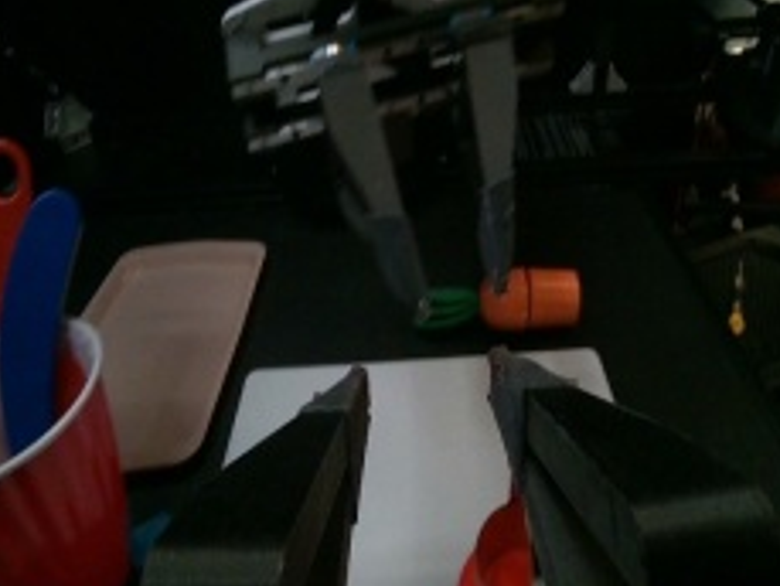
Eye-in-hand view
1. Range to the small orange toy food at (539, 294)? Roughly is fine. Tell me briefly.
The distance between the lens and the small orange toy food at (539, 294) is 16 inches.
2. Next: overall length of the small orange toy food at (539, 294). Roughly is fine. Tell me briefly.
The longest measurement of the small orange toy food at (539, 294) is around 3 inches.
